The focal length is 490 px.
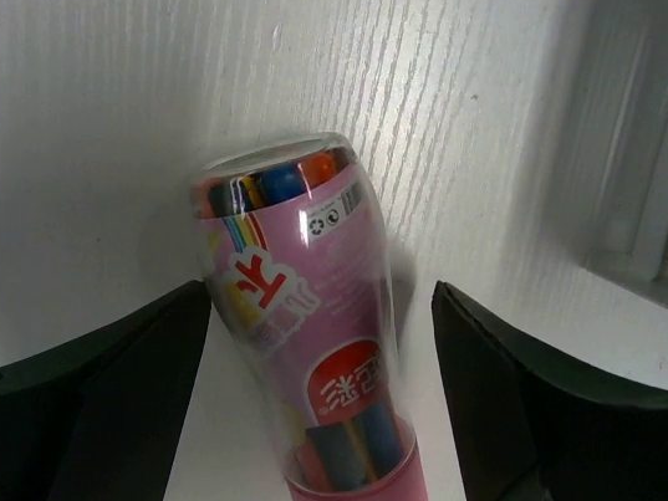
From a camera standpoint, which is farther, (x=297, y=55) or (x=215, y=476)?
(x=215, y=476)

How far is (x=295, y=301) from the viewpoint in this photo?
0.114 m

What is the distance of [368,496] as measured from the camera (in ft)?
0.443

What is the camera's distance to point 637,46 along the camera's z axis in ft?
0.511

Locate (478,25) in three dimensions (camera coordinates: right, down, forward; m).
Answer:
(0.044, -0.069, 0.147)

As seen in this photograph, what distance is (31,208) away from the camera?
0.141 meters

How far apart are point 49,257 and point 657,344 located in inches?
8.59

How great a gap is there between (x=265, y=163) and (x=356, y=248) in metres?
0.029

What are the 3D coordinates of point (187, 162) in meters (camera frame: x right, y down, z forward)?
(-0.044, -0.026, 0.144)

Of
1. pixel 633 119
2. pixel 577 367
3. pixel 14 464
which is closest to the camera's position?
pixel 14 464

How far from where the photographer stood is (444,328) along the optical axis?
13.5cm

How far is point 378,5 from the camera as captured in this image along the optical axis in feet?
0.464

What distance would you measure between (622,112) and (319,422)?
0.140 m

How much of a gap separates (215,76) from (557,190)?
11.7 cm

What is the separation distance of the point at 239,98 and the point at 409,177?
0.189 feet

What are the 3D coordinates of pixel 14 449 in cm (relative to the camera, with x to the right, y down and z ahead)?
(-4.1, 2.5, 6.2)

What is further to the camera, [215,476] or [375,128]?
[215,476]

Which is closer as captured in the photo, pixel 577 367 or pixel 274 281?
pixel 577 367

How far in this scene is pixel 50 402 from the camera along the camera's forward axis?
7.0 centimetres

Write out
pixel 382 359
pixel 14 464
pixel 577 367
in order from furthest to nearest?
pixel 382 359, pixel 577 367, pixel 14 464

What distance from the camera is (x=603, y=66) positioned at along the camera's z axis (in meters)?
0.156

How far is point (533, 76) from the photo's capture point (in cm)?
15.3

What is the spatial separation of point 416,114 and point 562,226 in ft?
0.218
